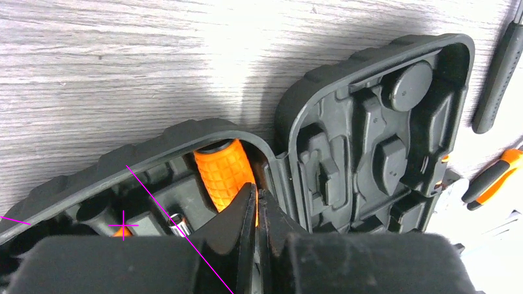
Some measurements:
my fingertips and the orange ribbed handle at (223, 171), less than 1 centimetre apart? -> no
